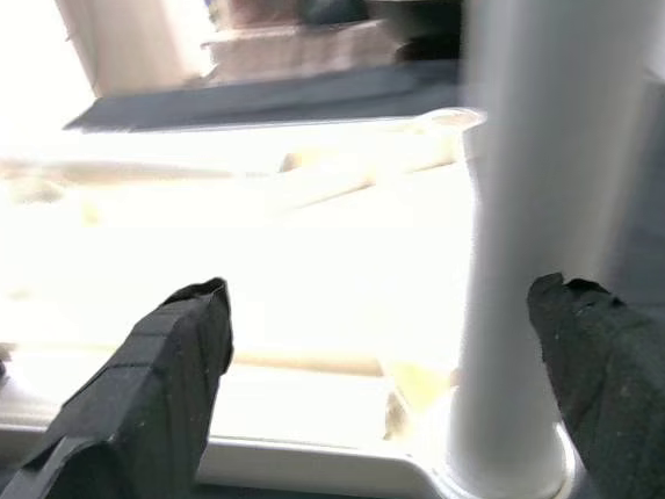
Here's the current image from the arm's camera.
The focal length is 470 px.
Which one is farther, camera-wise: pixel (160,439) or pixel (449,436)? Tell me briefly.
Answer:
From the camera's viewpoint, the farther of pixel (160,439) and pixel (449,436) is pixel (449,436).
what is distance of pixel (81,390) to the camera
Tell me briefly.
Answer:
In this image, the depth of pixel (81,390) is roughly 6.5 centimeters.
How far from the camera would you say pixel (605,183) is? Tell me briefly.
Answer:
Looking through the camera, pixel (605,183) is about 9.9 centimeters away.
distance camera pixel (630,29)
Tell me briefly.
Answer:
Pixel (630,29) appears at a camera distance of 8.4 centimeters.
